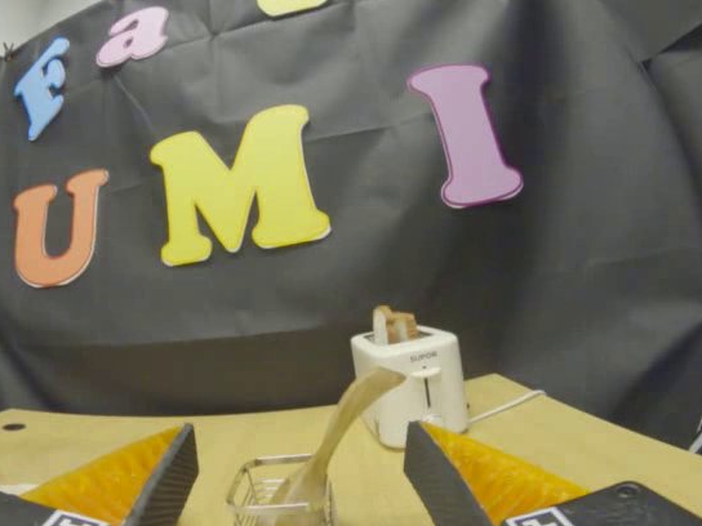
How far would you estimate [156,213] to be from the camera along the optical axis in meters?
0.845

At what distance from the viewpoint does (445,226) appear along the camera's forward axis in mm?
755

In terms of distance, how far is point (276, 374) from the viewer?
0.774 meters

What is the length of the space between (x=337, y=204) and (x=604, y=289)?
538mm

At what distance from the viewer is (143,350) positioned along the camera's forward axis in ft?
2.625

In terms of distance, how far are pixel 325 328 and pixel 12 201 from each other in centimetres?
99.0

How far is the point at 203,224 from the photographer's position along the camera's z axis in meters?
0.819

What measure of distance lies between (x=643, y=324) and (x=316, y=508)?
2.332 ft

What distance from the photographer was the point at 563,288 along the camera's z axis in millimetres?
721

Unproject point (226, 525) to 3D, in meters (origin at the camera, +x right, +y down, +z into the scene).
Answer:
(-0.119, 0.311, 0.348)

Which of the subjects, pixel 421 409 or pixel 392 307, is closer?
pixel 421 409

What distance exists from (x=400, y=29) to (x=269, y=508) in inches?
37.73

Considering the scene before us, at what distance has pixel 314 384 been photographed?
0.770 metres

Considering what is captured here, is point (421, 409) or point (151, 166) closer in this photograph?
point (421, 409)

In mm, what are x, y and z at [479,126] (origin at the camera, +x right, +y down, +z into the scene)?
(251, -293, 753)

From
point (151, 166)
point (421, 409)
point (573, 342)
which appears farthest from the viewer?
point (151, 166)

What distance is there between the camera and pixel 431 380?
0.515m
